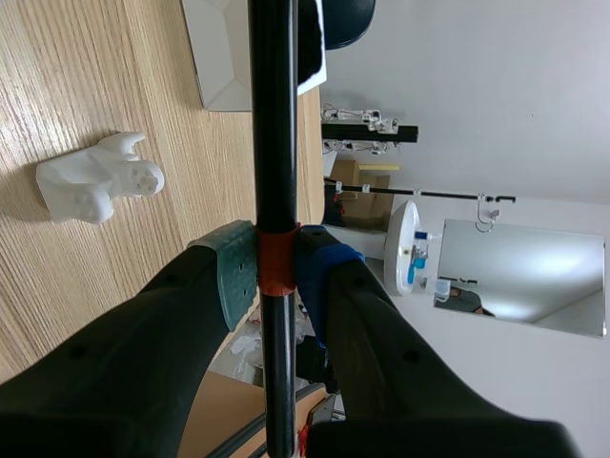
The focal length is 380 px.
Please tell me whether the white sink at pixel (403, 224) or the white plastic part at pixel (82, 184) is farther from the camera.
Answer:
The white sink.
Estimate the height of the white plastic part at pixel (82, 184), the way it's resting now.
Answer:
2.4 in.
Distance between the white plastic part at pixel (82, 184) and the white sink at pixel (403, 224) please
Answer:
81.4 in.
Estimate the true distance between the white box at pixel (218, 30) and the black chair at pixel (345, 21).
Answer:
15.2 in.
